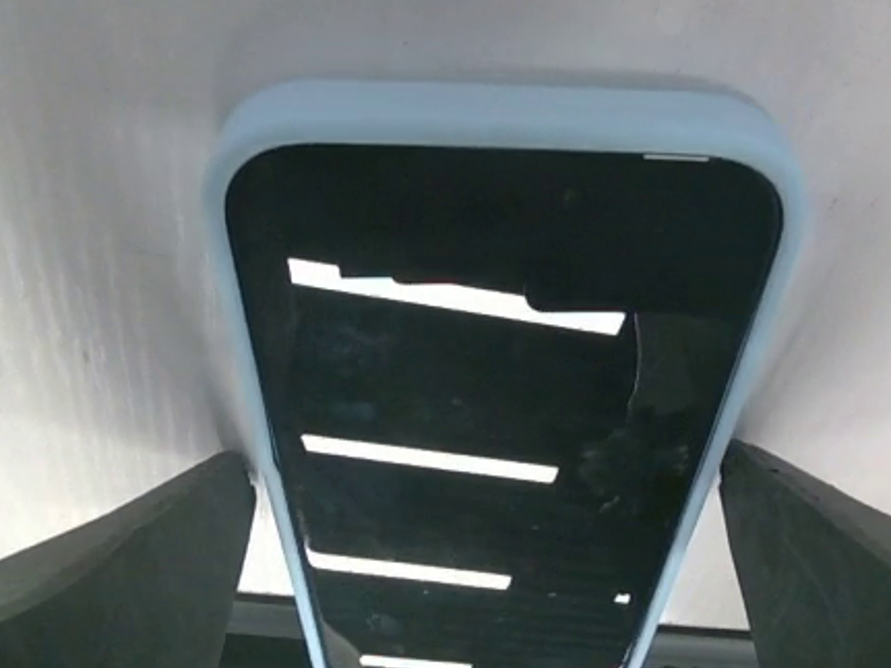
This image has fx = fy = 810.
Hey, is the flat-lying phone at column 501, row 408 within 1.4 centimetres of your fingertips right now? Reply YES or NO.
NO
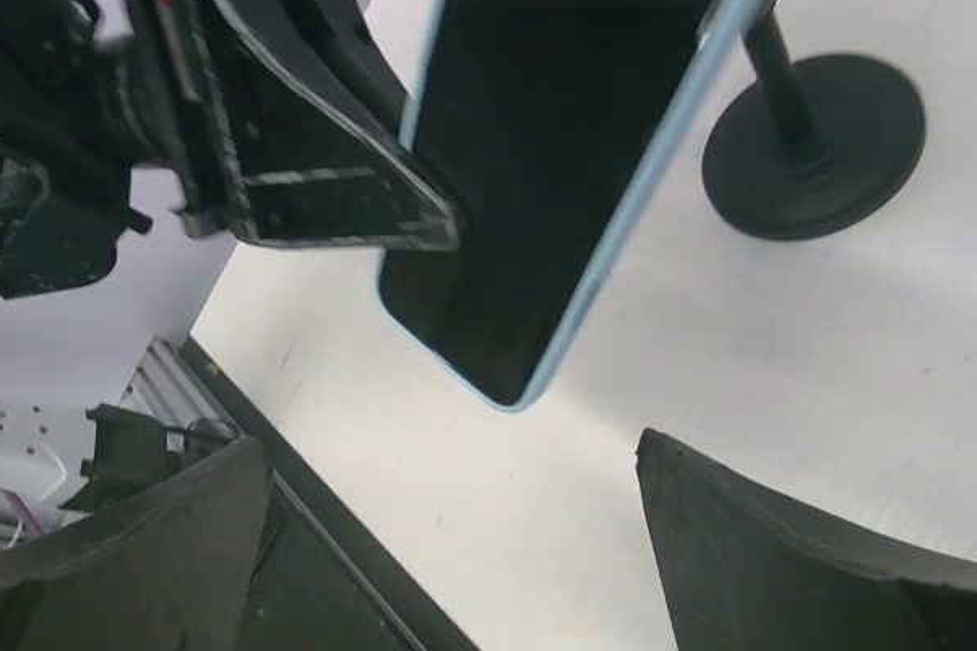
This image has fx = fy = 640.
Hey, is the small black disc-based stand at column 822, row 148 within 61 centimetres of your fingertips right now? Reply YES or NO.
YES
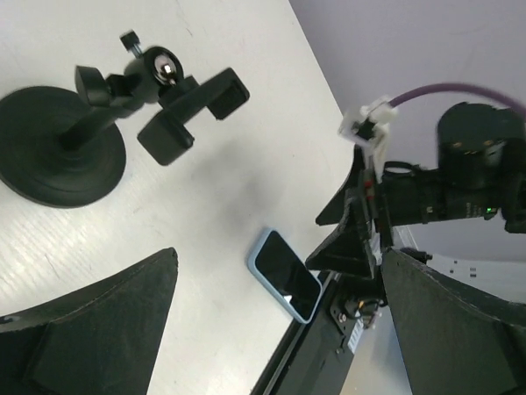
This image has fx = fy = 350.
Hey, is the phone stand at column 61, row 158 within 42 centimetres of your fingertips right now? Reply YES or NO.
YES
